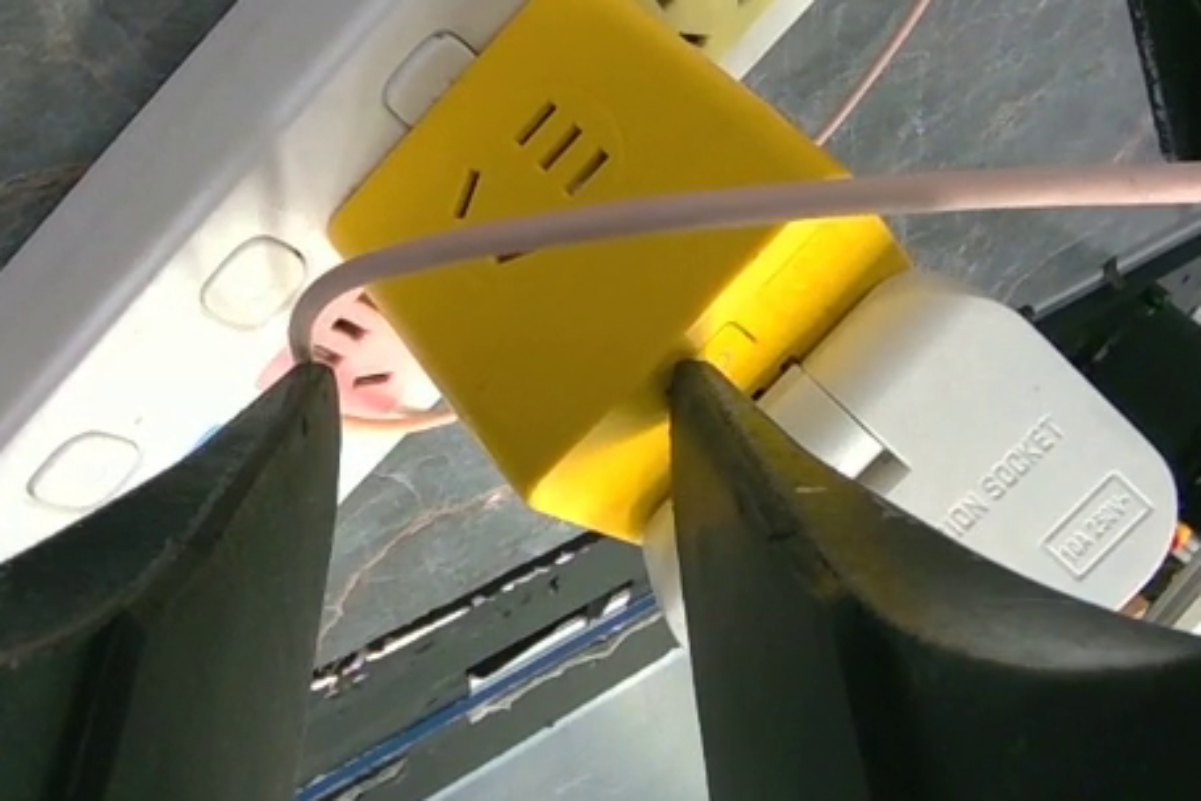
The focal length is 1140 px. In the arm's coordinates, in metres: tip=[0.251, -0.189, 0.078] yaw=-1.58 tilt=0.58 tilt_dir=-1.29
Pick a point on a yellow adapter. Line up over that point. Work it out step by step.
Yellow adapter: pixel (567, 338)
Spot straight below the gripper: (495, 377)
Gap right in the picture: about 0.009 m
Gap up in the picture: about 0.005 m
Picture right, in the arm's axes = (cos(yaw), sin(yaw)) = (cos(-1.58), sin(-1.58)) = (-0.009, -1.000)
Picture up, in the arm's axes = (-sin(yaw), cos(yaw)) = (1.000, -0.009)
Move = gap right * picture right + gap up * picture up = 0.009 * (-0.009, -1.000) + 0.005 * (1.000, -0.009) = (0.005, -0.009) m
Goal = tip + move = (0.251, -0.189) + (0.005, -0.009) = (0.256, -0.198) m
Distance to move = sqrt(0.005^2 + (-0.009)^2) = 0.010 m
Lined up to begin with (within 0.02 m)? 0.010 < 0.02, so yes
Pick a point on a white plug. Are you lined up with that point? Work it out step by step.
White plug: pixel (983, 443)
Spot straight below the gripper: (495, 377)
Gap right in the picture: about 0.053 m
Gap up in the picture: about -0.010 m
Picture right, in the arm's axes = (cos(yaw), sin(yaw)) = (cos(-1.58), sin(-1.58)) = (-0.009, -1.000)
Picture up, in the arm's axes = (-sin(yaw), cos(yaw)) = (1.000, -0.009)
Move = gap right * picture right + gap up * picture up = 0.053 * (-0.009, -1.000) + (-0.010) * (1.000, -0.009) = (-0.010, -0.053) m
Goal = tip + move = (0.251, -0.189) + (-0.010, -0.053) = (0.241, -0.242) m
Distance to move = sqrt((-0.010)^2 + (-0.053)^2) = 0.054 m
Lined up (within 0.02 m)? 0.054 >= 0.02, so no
